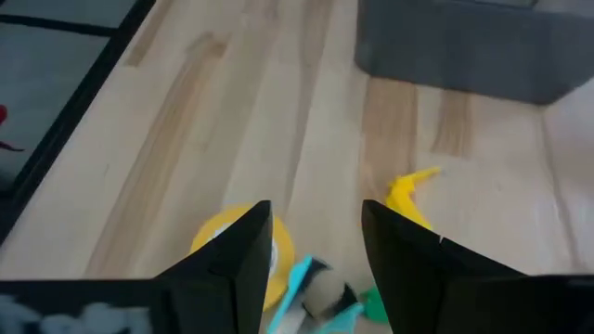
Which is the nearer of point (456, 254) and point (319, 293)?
point (456, 254)

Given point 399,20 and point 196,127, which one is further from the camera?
point 196,127

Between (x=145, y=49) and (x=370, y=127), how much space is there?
0.22 metres

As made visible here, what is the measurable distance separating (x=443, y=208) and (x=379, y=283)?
0.14 m

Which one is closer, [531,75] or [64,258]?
[64,258]

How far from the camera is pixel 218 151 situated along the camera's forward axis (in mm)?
233

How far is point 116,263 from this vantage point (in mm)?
196

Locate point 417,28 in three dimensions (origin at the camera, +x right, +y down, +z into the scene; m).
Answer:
(0.084, -0.096, 0.209)

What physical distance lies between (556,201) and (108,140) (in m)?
0.34

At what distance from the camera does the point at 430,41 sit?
0.708 feet

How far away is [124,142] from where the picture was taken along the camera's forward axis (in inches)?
9.36

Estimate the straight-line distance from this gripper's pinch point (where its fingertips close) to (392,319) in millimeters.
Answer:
38

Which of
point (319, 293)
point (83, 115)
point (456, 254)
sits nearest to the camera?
point (456, 254)

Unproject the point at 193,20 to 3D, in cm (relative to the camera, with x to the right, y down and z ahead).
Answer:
(-10.3, -14.5, 30.1)

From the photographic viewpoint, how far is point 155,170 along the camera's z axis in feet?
0.74

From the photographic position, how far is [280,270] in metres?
0.18

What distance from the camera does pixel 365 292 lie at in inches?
7.21

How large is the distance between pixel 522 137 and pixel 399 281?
221 millimetres

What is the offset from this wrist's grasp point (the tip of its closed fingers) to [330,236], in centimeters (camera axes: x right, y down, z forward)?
(1.3, 2.8, 9.3)

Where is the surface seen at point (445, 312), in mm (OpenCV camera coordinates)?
(30, 30, 61)

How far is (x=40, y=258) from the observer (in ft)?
0.65

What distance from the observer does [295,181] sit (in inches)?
8.67

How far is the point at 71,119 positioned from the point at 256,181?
0.546 feet

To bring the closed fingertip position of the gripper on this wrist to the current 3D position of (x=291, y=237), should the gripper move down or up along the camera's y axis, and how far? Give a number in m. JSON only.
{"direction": "down", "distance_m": 0.029}

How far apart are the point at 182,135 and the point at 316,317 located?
0.17 metres

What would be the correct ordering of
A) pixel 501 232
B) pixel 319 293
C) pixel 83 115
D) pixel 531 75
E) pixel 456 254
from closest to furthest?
1. pixel 456 254
2. pixel 319 293
3. pixel 501 232
4. pixel 531 75
5. pixel 83 115

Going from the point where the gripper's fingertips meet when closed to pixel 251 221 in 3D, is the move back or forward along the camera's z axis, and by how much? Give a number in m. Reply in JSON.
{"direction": "back", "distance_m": 0.023}
